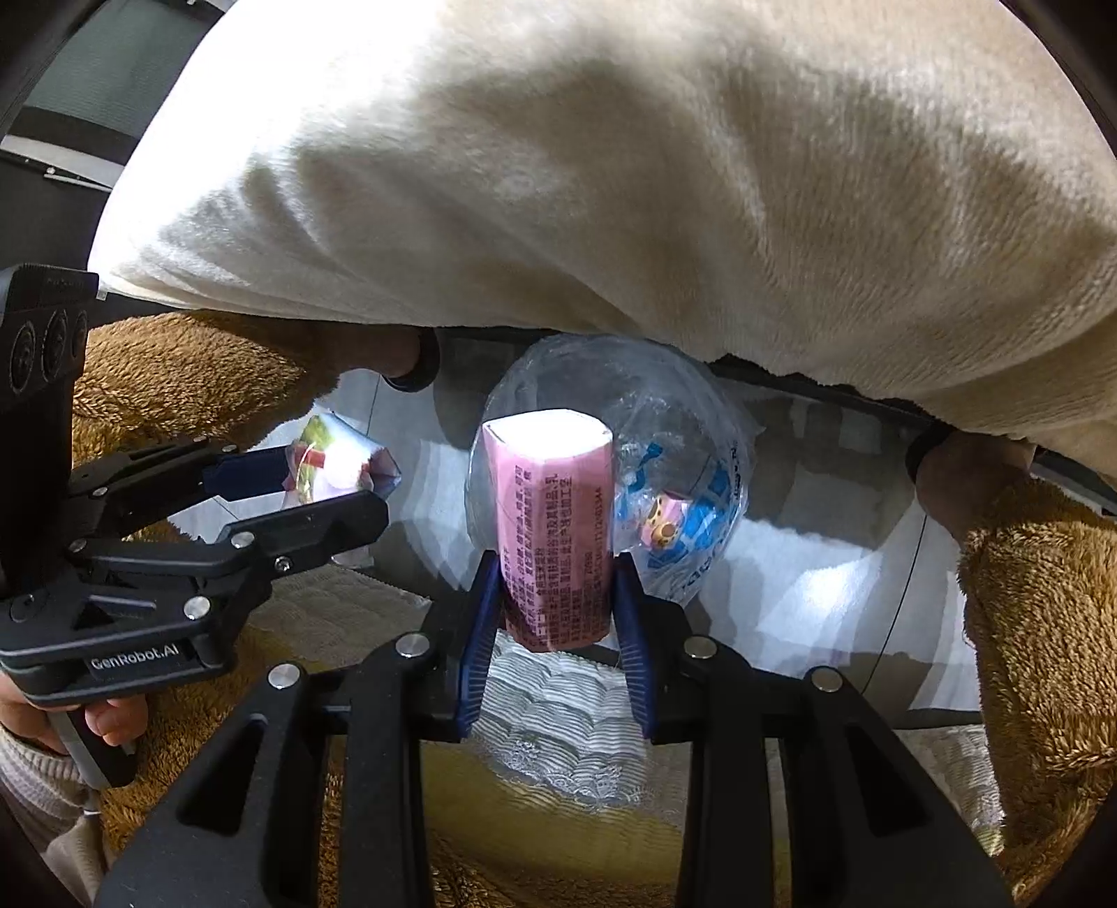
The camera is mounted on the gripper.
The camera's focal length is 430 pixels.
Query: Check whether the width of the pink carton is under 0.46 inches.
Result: Nope
